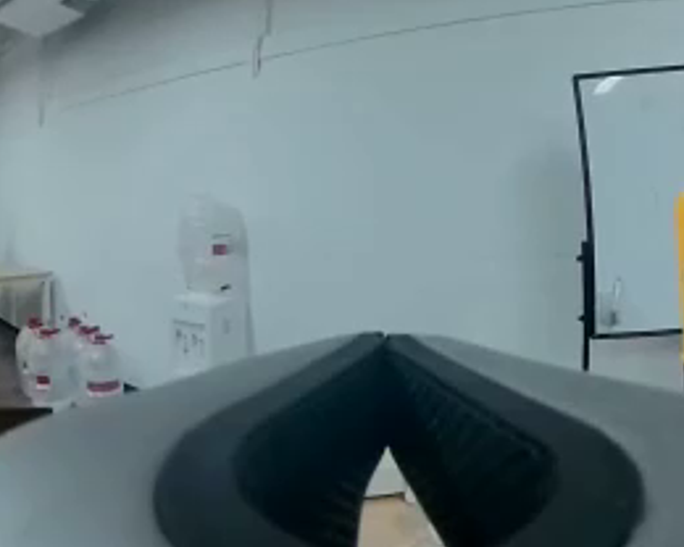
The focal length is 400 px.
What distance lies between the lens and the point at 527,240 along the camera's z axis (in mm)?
1514

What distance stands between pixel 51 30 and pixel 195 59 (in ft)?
5.757

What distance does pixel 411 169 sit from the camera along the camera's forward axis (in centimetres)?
166.8

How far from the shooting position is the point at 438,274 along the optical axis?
1692 millimetres

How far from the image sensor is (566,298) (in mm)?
1485

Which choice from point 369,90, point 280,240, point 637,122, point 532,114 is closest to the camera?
point 637,122

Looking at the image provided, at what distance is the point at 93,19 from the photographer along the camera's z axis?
257.3 centimetres

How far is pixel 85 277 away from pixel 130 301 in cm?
53.6

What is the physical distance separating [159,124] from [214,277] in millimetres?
1104

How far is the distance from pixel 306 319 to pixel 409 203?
2.469 feet

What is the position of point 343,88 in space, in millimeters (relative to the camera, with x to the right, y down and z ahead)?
(-4, -872, 1745)

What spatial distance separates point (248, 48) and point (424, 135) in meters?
1.161

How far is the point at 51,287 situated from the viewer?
2.907 meters

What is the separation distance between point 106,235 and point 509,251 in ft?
8.195

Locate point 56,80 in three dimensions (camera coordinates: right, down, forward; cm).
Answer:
(-256.7, -148.8, 281.9)

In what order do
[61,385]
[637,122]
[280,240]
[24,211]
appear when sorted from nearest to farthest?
[637,122] → [280,240] → [61,385] → [24,211]

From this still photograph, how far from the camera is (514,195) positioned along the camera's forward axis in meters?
1.507

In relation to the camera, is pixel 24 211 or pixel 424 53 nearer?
pixel 424 53

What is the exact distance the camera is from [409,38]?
1.575m

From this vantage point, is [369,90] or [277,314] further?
[277,314]

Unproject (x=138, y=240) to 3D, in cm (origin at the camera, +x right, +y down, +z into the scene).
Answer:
(-128.8, -15.1, 243.5)

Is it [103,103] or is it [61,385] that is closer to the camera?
[61,385]

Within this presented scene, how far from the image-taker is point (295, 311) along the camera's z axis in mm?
2013
